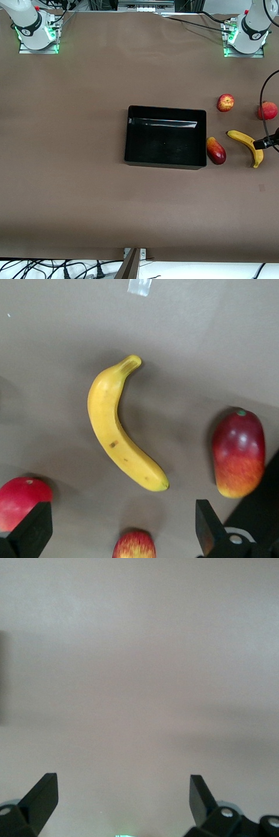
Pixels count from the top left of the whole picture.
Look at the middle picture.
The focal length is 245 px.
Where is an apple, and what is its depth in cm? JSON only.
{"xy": [134, 547], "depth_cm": 35.9}
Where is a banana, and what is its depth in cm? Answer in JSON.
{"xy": [119, 427], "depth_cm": 31.1}
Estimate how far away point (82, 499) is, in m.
0.38
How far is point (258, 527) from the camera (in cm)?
30.3
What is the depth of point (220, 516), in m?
0.38
